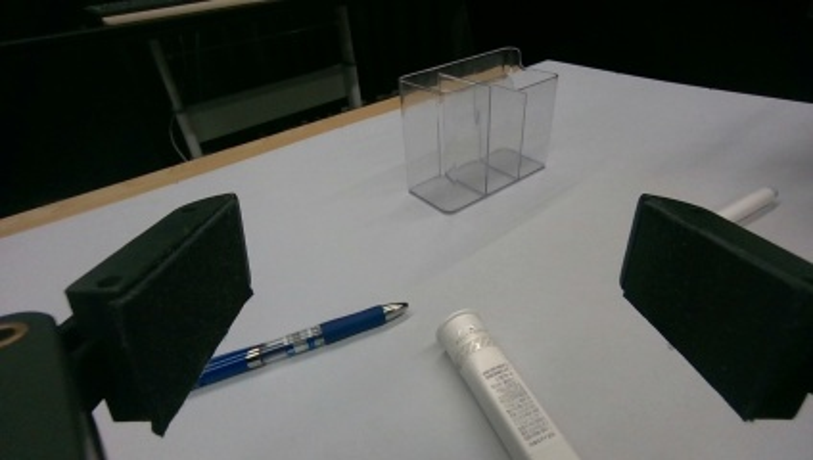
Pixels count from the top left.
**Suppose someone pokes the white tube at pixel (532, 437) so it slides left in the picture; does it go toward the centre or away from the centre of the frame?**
toward the centre

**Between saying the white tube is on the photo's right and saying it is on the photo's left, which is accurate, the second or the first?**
the first

